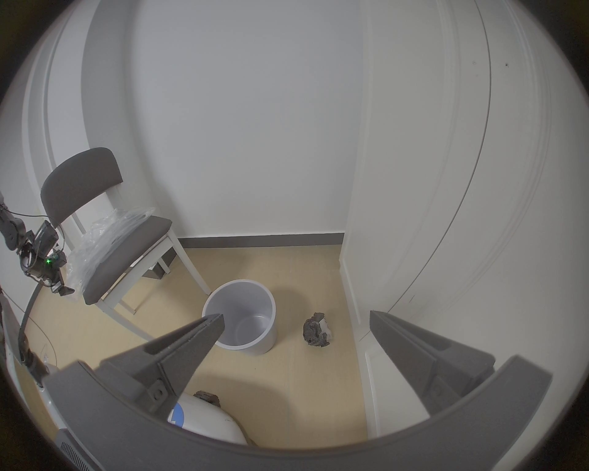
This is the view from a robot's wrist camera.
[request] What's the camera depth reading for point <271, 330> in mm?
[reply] 400 mm
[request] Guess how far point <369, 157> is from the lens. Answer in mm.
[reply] 368 mm
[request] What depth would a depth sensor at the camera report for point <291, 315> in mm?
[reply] 640 mm
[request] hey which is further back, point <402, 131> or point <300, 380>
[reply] Point <300, 380>
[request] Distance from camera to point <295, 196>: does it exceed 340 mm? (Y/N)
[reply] Y
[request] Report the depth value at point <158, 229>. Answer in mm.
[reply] 422 mm
